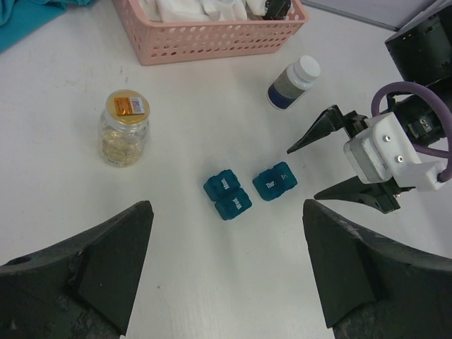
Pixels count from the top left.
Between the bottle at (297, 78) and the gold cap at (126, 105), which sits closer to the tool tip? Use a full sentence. Among the bottle at (297, 78) and the gold cap at (126, 105), the end effector's fingertips are closer to the gold cap.
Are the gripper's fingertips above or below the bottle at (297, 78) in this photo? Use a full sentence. The gripper's fingertips appear below the bottle at (297, 78) in the photo.
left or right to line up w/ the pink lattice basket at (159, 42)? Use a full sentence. Aligning the TCP with the pink lattice basket at (159, 42) requires a shift to the left.
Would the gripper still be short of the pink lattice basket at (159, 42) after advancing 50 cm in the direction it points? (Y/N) N
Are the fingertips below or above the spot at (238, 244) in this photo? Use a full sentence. In the photo, the fingertips are above the spot at (238, 244).
